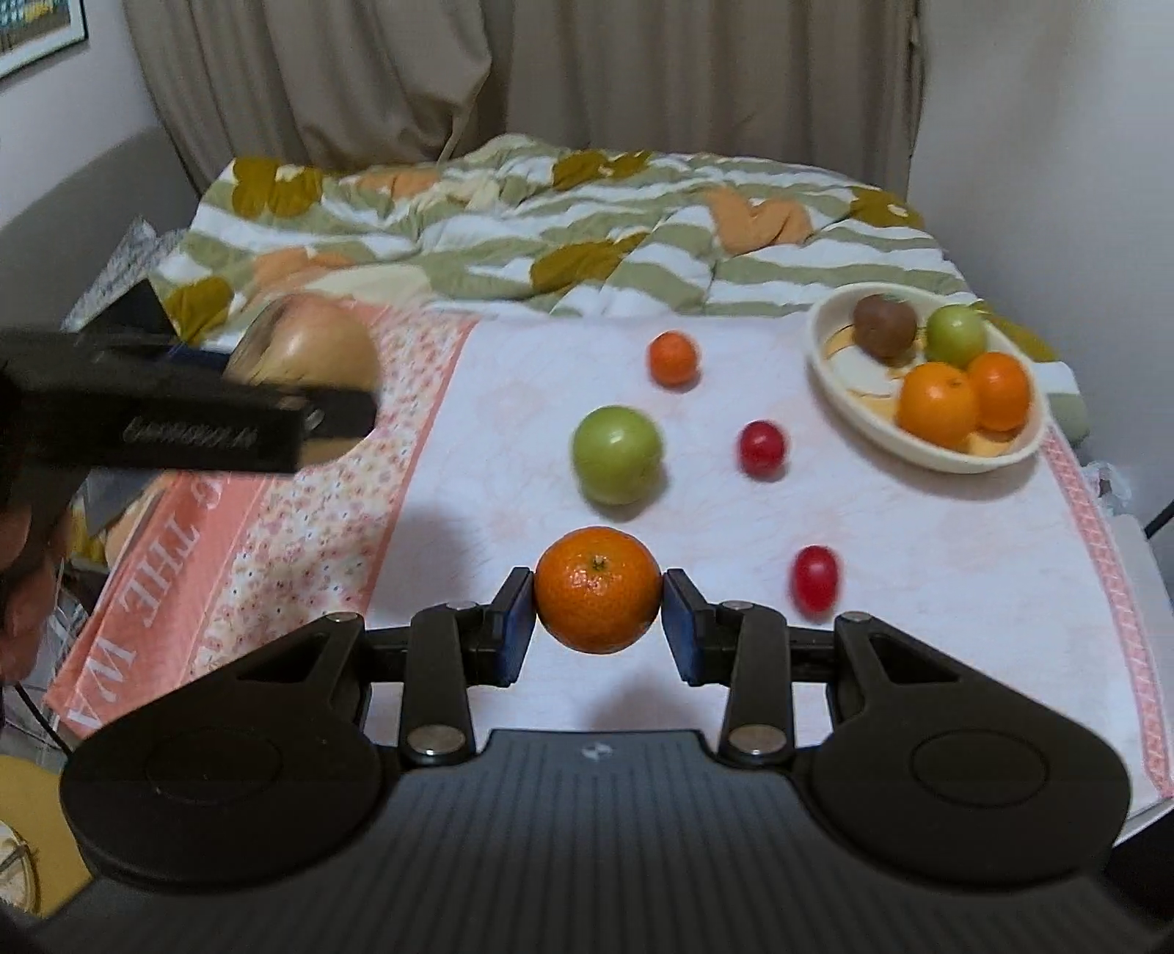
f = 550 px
Input: distance from the kiwi at (882,319) to the green fruit at (617,448)? Use a full sentence.
Output: A string stretched from the kiwi at (882,319) to the green fruit at (617,448) would measure 0.236 meters.
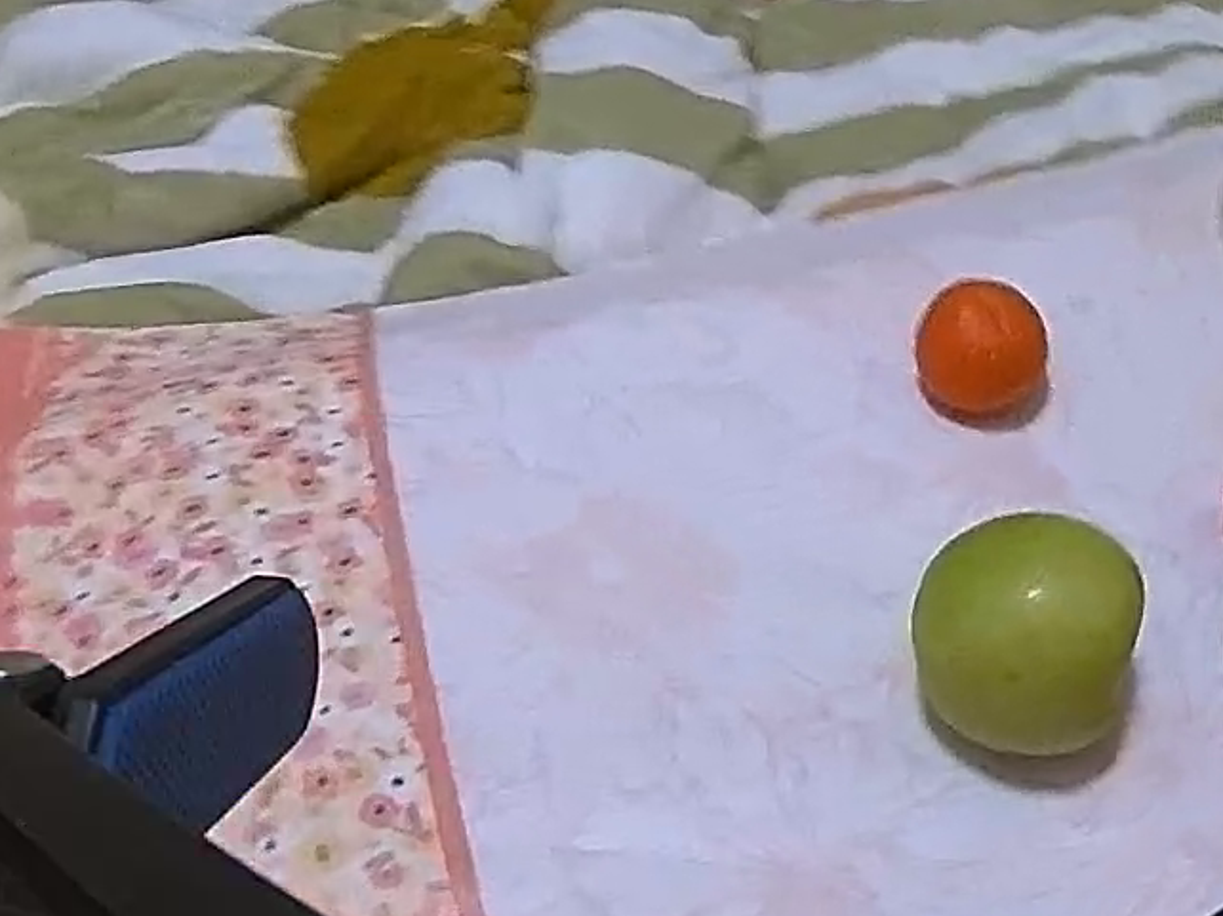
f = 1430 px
Input: distance from the green apple at (1033,600) to the tangerine at (980,351)? Use a full sentence.
Output: A string stretched from the green apple at (1033,600) to the tangerine at (980,351) would measure 0.102 meters.
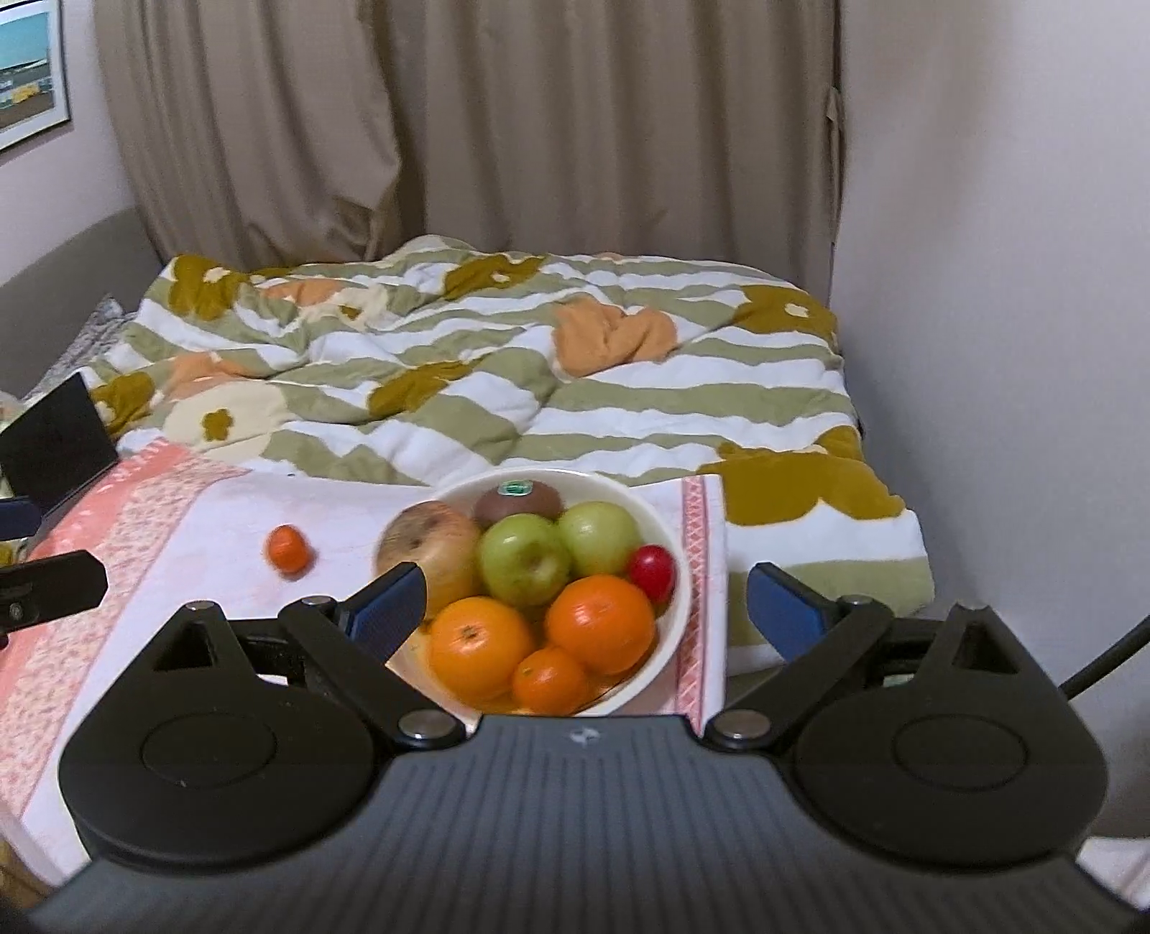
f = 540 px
Input: distance from the small red fruit at (652,565) to the large apple at (525,562)? Use a full sentence.
Output: A string stretched from the small red fruit at (652,565) to the large apple at (525,562) would measure 0.075 meters.
